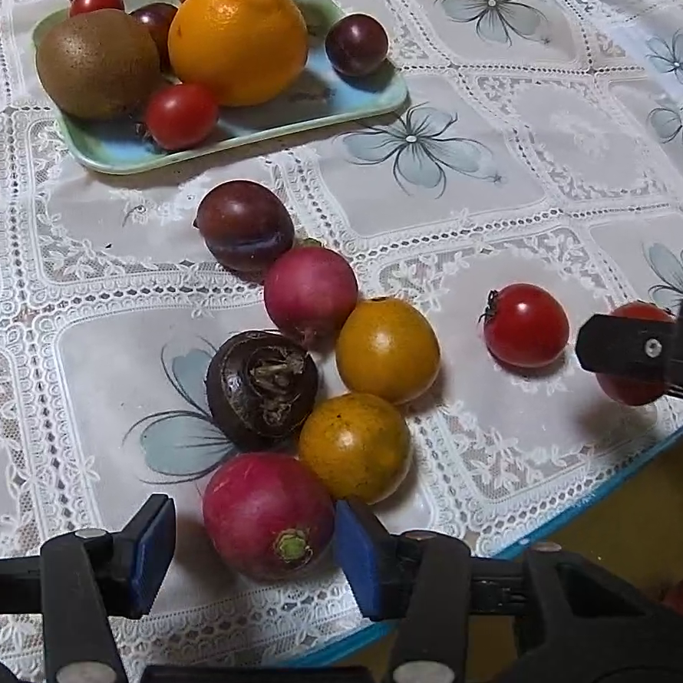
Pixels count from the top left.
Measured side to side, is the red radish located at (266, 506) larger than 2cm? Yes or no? Yes.
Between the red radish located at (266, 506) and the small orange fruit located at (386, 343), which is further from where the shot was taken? The small orange fruit is farther.
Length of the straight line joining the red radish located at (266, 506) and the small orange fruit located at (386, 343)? I get 7.2cm.
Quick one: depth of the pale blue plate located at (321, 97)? I'd say 28.3cm.
